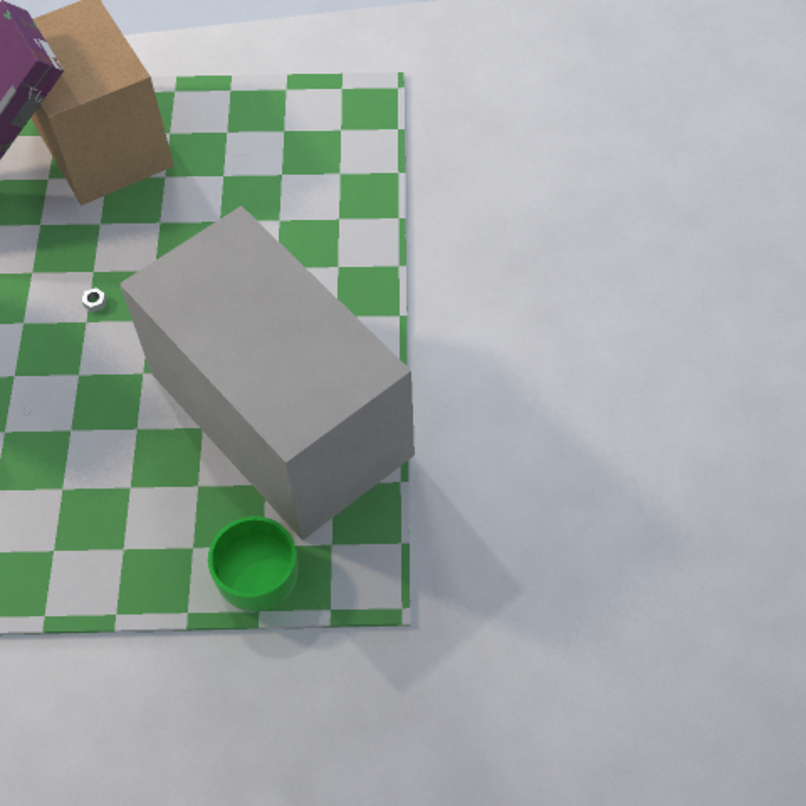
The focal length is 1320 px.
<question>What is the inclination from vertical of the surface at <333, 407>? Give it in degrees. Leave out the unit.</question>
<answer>90</answer>
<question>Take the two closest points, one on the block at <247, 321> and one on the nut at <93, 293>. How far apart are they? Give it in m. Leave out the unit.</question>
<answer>0.045</answer>
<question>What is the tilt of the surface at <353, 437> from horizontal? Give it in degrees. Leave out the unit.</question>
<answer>90</answer>
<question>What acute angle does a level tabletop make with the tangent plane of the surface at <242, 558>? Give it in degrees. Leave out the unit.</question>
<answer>0</answer>
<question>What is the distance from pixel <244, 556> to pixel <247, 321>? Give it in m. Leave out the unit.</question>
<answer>0.100</answer>
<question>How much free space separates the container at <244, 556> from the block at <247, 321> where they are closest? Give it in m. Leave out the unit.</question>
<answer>0.006</answer>
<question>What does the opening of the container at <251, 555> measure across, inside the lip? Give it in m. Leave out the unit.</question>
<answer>0.033</answer>
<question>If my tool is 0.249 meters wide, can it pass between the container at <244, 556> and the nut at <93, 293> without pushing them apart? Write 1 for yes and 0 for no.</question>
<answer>0</answer>
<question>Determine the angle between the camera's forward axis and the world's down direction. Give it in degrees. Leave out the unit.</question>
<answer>31</answer>
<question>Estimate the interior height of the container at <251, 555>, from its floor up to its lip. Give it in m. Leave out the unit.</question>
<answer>0.013</answer>
